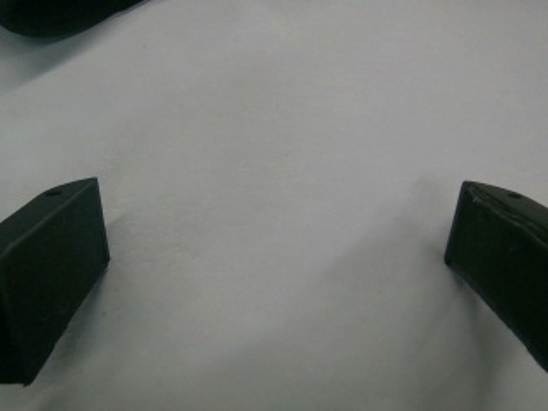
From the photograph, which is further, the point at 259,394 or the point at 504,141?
the point at 504,141

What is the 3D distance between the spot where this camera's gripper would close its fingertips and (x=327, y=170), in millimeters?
19

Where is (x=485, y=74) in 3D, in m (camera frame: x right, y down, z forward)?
(0.074, -0.046, 0.135)

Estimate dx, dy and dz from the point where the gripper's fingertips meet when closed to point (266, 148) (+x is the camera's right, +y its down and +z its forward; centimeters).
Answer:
(-0.1, -1.3, 0.7)

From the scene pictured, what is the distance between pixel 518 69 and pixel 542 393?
10.6 cm

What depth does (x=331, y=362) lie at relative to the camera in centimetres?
9.0

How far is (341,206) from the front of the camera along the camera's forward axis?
0.108 m

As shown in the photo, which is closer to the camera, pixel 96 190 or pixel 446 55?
pixel 96 190

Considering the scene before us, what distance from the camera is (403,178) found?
11.4 centimetres

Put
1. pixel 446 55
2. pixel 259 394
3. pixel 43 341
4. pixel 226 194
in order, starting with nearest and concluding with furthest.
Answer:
pixel 43 341 < pixel 259 394 < pixel 226 194 < pixel 446 55

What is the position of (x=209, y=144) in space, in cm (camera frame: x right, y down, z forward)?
(-2.0, -1.9, 11.3)

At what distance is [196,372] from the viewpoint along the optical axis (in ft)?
0.285

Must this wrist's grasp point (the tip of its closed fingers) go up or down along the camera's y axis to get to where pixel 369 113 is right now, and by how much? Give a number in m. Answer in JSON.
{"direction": "up", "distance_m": 0.025}

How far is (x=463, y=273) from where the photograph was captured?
90mm

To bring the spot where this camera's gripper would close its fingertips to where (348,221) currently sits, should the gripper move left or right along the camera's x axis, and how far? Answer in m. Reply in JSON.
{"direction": "right", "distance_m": 0.022}

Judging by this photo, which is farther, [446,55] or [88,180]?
[446,55]

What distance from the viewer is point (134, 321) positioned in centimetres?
9.1

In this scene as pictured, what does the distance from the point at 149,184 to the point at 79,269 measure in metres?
0.037

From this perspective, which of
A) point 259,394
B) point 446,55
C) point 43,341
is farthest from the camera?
point 446,55

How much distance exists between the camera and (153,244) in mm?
99

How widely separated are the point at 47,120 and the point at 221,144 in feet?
0.184

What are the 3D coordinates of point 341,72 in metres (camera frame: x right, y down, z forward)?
(0.023, -0.046, 0.130)

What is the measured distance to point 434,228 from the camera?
10.7 centimetres

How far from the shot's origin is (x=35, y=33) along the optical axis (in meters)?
0.119

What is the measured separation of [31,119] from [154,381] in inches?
3.48

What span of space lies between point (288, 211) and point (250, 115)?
0.115 ft

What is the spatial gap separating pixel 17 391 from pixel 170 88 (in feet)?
0.308
